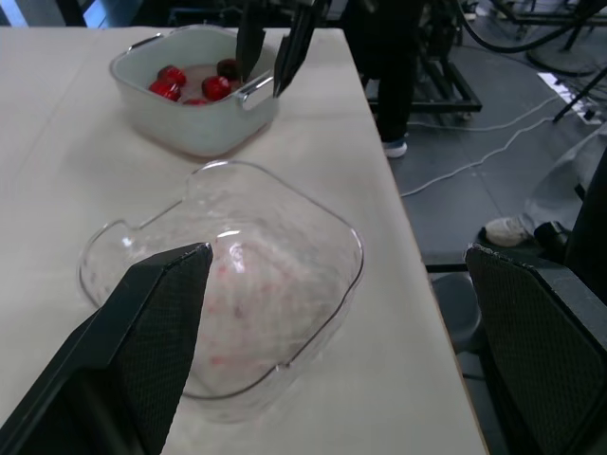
(1) Give me the depth of the point at x=72, y=117. Measure in inches.
Solution: About 17.5 inches
(2) how far is the point at x=224, y=146 from the point at x=214, y=236 in real life
Measure in inches.
Solution: About 4.3 inches
(3) Between the point at x=17, y=140 and the point at x=167, y=155, how far is it? Measure in inches.
Solution: About 6.9 inches
(4) When you look at this photo, can you tell me which of the two, the point at x=406, y=259 or the point at x=224, y=146, is positioned farther away from the camera that took it?
Solution: The point at x=224, y=146
(5) The point at x=17, y=140 — depth? Measure in inches.
Solution: About 16.3 inches
(6) The point at x=60, y=163 is how far from the camera? Measure in inches.
Solution: About 15.4 inches
(7) For this photo, is the point at x=214, y=236 or the point at x=167, y=155 closer to the camera?
Solution: The point at x=214, y=236
